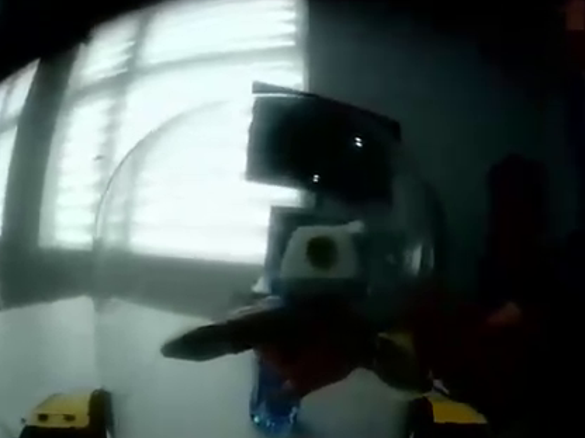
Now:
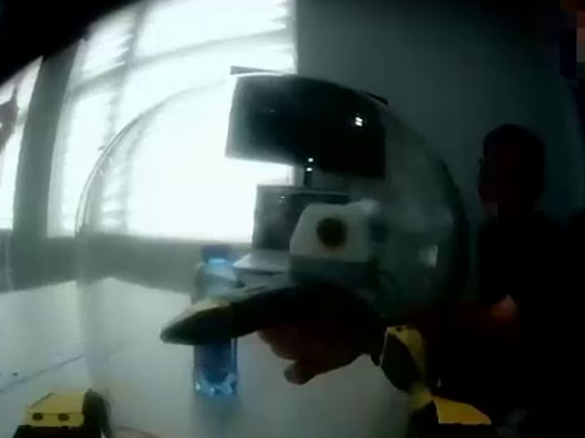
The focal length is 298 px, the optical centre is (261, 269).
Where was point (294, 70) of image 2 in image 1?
[304, 88]
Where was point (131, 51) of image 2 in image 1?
[134, 58]
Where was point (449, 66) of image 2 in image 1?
[456, 93]
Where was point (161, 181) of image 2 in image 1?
[162, 196]
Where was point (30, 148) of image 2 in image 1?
[22, 152]
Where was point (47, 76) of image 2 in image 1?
[43, 78]
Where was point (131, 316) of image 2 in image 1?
[147, 340]
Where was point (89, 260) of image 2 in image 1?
[83, 274]
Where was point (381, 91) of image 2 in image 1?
[393, 114]
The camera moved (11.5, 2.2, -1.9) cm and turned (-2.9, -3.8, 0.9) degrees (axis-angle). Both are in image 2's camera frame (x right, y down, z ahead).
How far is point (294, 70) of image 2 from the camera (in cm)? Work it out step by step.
In image 1: (304, 88)
Lens distortion: too large to triangulate
Depth ≈ 121.1 cm
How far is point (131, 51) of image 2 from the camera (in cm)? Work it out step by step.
In image 1: (134, 58)
Lens distortion: too large to triangulate
Depth ≈ 150.2 cm
